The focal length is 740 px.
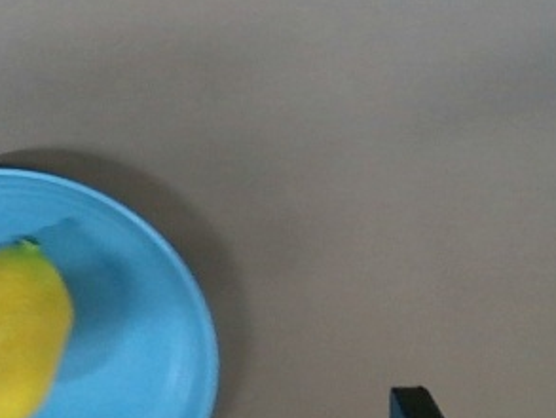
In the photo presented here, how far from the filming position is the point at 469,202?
0.362 meters

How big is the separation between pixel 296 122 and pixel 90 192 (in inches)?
3.96

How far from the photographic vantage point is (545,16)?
1.092ft

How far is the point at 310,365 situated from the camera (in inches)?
15.32

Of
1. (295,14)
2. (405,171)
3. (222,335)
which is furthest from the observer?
(222,335)

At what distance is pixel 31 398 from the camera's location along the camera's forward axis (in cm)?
32.6

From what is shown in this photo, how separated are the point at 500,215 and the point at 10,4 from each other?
0.826 ft

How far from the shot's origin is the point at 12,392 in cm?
31.8

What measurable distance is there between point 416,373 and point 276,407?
0.075 m

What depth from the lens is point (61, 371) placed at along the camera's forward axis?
0.376m

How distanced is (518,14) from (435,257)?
0.122 metres

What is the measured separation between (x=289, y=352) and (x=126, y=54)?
17.2cm

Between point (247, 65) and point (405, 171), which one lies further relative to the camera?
point (405, 171)

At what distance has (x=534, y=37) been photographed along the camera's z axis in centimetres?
33.6

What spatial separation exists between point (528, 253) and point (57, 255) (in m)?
0.230

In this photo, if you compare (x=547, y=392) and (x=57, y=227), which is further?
(x=547, y=392)

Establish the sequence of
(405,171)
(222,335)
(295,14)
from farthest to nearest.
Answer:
1. (222,335)
2. (405,171)
3. (295,14)

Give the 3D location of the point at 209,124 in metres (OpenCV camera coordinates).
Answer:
(-0.032, -0.040, 0.343)

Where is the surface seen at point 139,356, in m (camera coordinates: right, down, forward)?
(-0.070, 0.073, 0.373)

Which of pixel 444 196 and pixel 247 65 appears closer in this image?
pixel 247 65

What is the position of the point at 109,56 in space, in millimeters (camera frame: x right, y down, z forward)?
(-78, -70, 329)

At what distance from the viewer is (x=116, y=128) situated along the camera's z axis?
13.44 inches

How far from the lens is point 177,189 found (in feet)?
1.159
